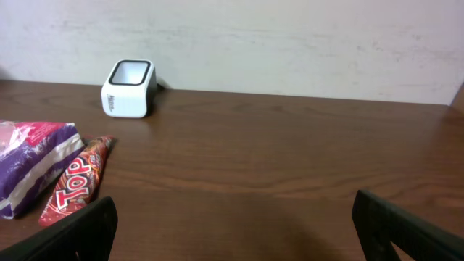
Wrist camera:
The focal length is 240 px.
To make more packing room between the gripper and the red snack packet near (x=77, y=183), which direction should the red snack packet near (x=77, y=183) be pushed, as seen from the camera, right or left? left
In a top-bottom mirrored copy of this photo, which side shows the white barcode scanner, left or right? left
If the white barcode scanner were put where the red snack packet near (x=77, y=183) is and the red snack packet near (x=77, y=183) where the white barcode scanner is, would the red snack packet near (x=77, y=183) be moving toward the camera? no
